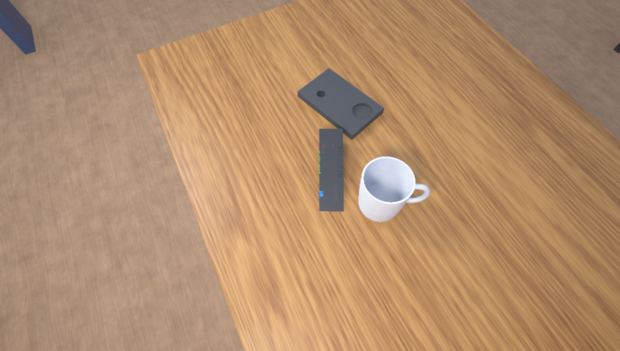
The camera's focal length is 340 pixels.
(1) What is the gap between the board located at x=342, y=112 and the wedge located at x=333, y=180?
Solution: 2.0 cm
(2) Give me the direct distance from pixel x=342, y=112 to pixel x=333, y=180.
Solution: 17.7 cm
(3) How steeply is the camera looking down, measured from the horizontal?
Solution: 62 degrees
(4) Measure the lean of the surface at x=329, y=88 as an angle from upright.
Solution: 90 degrees
